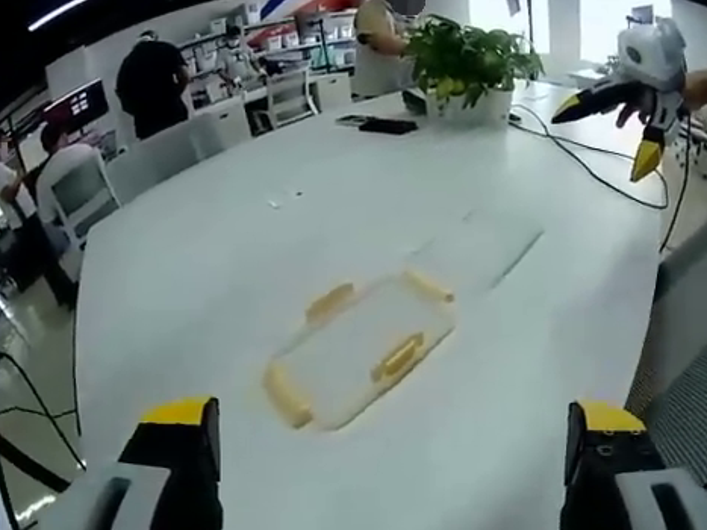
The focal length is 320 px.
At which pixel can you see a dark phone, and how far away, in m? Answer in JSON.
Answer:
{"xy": [379, 124], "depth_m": 0.877}

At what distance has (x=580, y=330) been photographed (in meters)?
0.259

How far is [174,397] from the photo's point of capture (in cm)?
28.6

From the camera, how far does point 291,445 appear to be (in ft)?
0.771

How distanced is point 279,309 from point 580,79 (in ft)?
12.373

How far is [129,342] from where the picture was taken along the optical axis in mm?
359

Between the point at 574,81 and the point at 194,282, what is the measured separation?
3855 mm

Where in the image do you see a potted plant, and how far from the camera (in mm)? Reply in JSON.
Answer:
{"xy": [465, 64], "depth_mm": 690}

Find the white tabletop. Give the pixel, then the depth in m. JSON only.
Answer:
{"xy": [220, 246], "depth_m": 0.503}

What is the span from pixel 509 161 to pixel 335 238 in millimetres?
412

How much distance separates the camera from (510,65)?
25.92 inches

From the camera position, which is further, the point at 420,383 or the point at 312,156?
the point at 312,156

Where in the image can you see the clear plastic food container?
(356, 352)

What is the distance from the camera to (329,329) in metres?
0.329

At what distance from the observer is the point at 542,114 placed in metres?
0.872

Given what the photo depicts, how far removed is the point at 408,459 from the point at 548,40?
629.9 centimetres

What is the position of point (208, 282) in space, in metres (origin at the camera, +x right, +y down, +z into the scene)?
(-0.211, 0.026, 0.431)

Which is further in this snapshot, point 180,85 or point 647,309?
point 180,85

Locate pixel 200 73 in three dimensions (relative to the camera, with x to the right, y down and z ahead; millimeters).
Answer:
(-2725, -3172, 4301)

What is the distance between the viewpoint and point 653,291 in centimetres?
26.3
